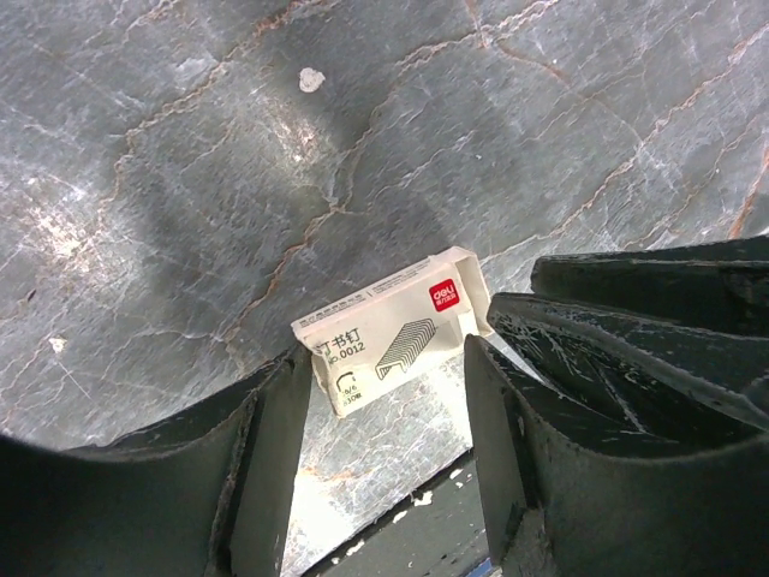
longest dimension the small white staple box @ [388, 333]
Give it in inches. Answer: I make the small white staple box @ [388, 333] about 2.4 in.
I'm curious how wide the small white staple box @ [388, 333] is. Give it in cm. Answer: 3.2 cm or so.
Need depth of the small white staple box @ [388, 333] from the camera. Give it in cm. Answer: Depth: 14.2 cm.
